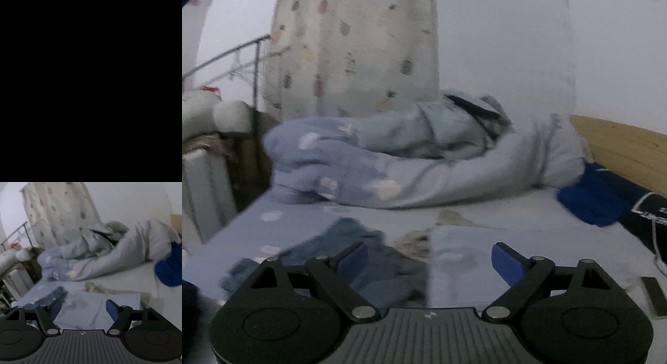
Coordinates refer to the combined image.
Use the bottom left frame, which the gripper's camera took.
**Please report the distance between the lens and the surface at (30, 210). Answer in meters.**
1.28 m

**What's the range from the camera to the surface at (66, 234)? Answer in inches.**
54 in

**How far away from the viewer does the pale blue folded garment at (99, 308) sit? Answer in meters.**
0.51 m

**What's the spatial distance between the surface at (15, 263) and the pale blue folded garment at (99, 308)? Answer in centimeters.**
136 cm

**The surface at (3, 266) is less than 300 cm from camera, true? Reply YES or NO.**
YES

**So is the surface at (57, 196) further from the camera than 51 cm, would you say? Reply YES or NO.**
YES

